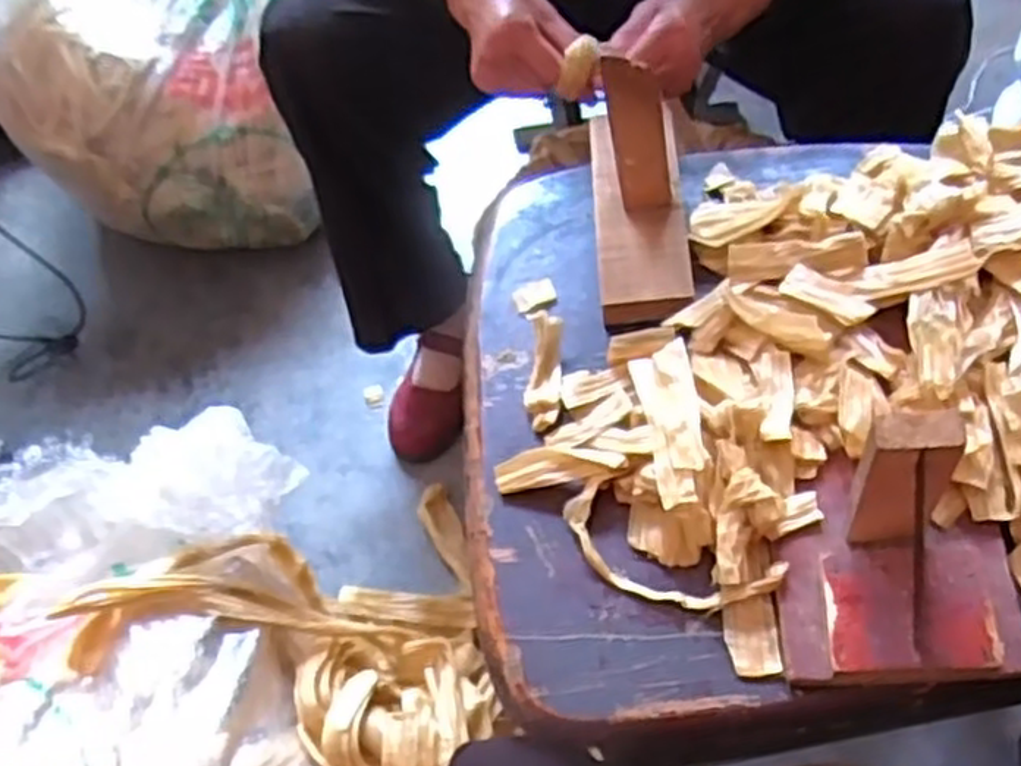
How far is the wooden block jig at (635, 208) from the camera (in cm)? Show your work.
Endpoints: (619, 57), (648, 323)
True span ≈ 16.9 cm
Span in the image = √((648 − 619)² + (323 − 57)²) = 268 px
Focal length ≈ 950 px
Distance from the camera = focal length × true span / span in the image = 950 × 16.9 / 268 = 59.9 cm
